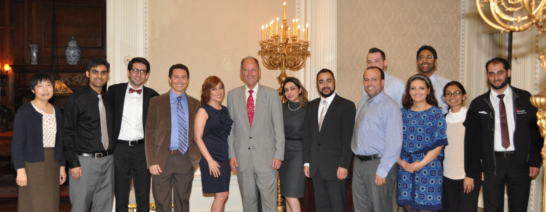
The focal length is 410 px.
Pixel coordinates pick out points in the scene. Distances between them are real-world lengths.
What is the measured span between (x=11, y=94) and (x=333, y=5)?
7.81 meters

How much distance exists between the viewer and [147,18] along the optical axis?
5.05 m

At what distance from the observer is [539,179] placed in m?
4.60

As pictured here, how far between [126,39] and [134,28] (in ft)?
0.54

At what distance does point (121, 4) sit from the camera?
492 cm

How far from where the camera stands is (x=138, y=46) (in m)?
4.98

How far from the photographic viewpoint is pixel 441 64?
6020 mm

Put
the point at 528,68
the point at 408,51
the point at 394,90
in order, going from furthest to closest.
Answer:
the point at 408,51
the point at 528,68
the point at 394,90

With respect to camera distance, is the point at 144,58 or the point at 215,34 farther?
the point at 215,34

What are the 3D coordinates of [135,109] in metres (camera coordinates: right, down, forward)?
(-1.29, 0.04, 3.84)

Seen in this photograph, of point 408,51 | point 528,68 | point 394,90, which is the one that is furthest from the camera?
point 408,51

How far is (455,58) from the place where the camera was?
19.8ft

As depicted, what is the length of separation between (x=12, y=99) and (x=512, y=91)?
9.80 m

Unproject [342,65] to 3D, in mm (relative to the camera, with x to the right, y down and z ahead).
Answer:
(971, -573, 5754)

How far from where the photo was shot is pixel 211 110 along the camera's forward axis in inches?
147

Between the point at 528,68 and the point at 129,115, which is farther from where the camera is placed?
the point at 528,68

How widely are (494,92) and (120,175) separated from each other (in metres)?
3.51

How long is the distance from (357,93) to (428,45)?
1.36m

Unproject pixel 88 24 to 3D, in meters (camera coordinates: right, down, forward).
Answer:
(-4.24, -1.88, 9.43)

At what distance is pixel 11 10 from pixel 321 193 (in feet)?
29.7

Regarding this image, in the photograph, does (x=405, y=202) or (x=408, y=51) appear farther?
(x=408, y=51)

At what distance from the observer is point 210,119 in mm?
3713

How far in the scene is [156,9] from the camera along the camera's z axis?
16.7 ft
